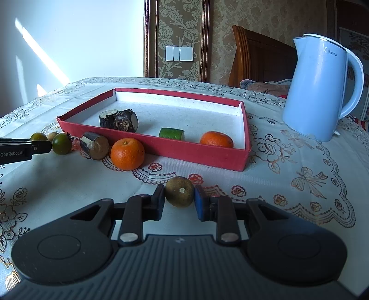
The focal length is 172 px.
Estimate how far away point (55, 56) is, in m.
0.703
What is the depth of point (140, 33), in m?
0.806
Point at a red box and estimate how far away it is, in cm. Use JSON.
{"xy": [207, 157], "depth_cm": 20.8}
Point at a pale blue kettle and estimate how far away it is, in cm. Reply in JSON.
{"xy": [321, 87], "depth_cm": 25.3}
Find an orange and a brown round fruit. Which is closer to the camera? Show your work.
Orange: at (217, 140), depth ~ 21.1 cm
Brown round fruit: at (180, 191), depth ~ 13.1 cm
Comparison: 13.1 < 21.1
Answer: brown round fruit
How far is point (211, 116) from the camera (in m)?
0.339
